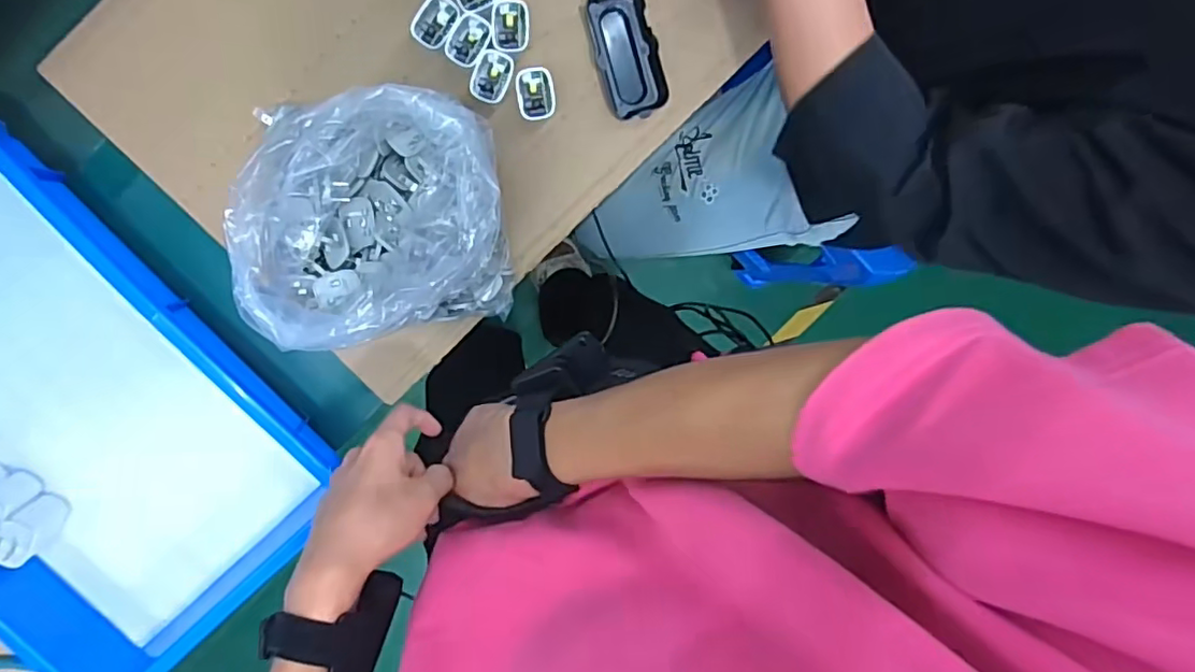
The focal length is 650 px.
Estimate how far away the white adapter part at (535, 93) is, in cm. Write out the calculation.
Opposite edges: (535, 66), (535, 121)
True size ≈ 4.8 cm
Size in pixels = 121 - 66 = 55 px
Depth = focal length × true size / size in pixels = 650 × 4.8 / 55 = 56.7 cm
